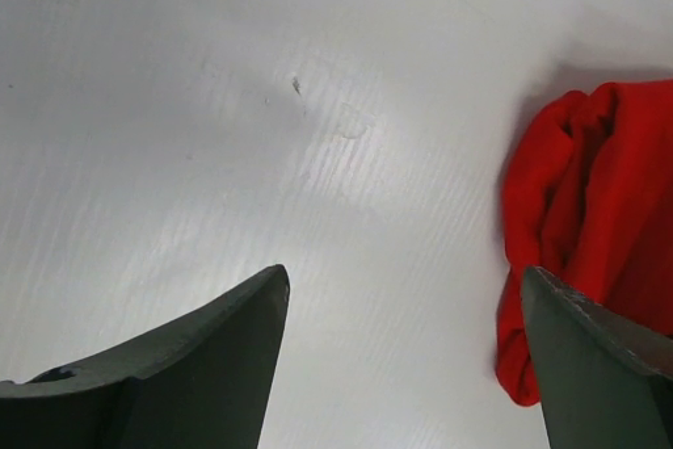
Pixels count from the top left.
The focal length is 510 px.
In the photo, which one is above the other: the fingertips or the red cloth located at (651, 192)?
the red cloth located at (651, 192)

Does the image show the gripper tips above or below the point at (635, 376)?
above

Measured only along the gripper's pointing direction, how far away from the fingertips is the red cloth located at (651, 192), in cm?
roughly 12.7 cm

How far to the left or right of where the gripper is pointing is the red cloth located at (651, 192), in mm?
149 mm to the right

